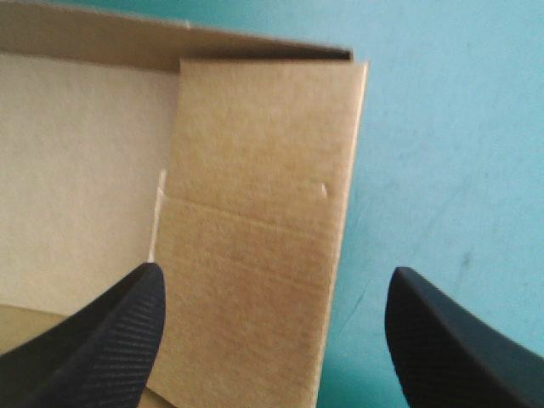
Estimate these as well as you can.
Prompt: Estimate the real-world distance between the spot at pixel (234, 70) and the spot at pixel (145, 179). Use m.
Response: Approximately 0.113m.

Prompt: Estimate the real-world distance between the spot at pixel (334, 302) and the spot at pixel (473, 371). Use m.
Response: Approximately 0.208m.

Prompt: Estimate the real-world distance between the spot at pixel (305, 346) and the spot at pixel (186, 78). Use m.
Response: Approximately 0.146m.

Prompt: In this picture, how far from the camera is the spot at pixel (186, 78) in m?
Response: Approximately 0.225m.

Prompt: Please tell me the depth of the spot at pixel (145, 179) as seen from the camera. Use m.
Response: Approximately 0.281m.

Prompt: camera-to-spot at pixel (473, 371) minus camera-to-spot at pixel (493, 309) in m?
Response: Approximately -0.195m.

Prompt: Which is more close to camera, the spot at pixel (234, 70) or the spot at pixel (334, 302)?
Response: The spot at pixel (234, 70).

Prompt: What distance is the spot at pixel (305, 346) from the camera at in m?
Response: Approximately 0.177m.

